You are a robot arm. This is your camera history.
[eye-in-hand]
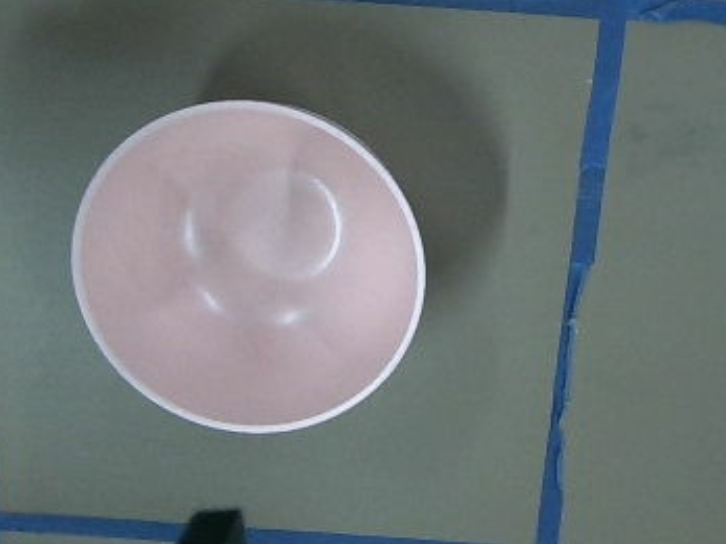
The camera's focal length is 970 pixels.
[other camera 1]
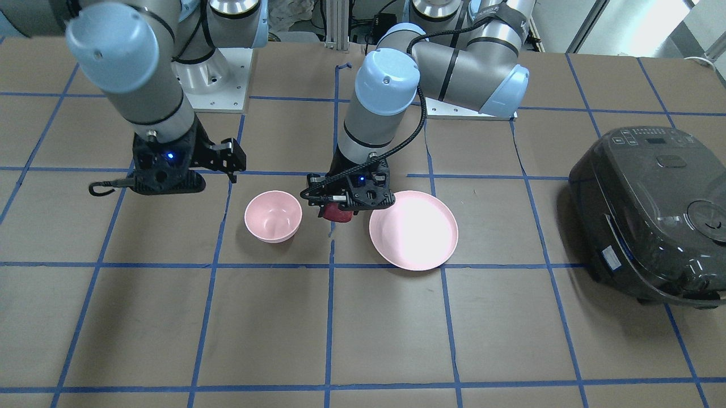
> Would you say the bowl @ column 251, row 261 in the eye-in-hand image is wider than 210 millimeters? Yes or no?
no
